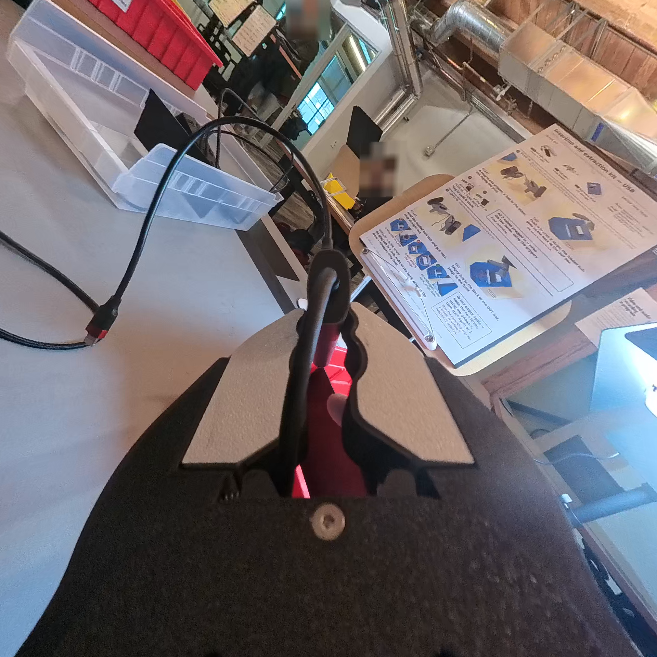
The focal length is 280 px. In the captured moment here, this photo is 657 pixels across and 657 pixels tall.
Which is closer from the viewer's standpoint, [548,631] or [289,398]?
[548,631]

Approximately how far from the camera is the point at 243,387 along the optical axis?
0.271 feet

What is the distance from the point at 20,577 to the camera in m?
0.13

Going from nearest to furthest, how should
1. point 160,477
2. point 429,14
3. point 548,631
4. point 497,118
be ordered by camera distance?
point 548,631 → point 160,477 → point 429,14 → point 497,118

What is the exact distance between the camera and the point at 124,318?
0.25 meters

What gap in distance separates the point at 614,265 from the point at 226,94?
12.722 feet

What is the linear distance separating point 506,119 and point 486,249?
4.77 metres

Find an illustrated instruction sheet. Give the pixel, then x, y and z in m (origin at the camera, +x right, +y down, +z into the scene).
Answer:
(498, 248), at (0.284, -0.133, 0.461)

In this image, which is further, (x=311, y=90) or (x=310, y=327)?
(x=311, y=90)

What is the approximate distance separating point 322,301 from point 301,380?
27 millimetres

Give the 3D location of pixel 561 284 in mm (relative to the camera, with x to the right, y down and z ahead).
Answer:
(361, -68, 428)

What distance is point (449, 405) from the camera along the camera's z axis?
7.7 centimetres

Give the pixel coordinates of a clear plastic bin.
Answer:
[192, 192]

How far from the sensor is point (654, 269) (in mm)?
3204

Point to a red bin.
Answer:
(160, 32)

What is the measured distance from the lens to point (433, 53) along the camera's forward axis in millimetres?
3903

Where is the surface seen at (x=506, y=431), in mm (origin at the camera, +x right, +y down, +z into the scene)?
(45, 26, 70)

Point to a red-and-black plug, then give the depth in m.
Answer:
[101,323], 0.191 m

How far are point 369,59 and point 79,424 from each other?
664.1 centimetres

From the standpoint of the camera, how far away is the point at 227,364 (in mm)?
92

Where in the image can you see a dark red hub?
(325, 341)

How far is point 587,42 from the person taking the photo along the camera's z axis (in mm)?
2760
